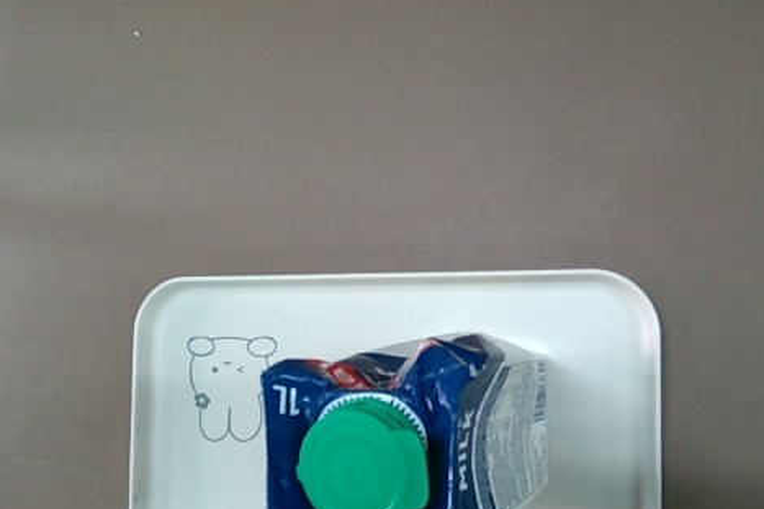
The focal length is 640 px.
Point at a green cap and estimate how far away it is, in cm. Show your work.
Location: (364, 452)
Edge pixels: (306, 493), (421, 434)
Apparent size = √((421 − 306)² + (493 − 434)²) = 129 px
Real size ≈ 3.3 cm
Depth = focal length × real size / apparent size = 640 × 3.3 / 129 = 16.4 cm
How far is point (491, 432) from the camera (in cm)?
26.4
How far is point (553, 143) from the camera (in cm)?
35.1
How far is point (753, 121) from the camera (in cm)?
33.0
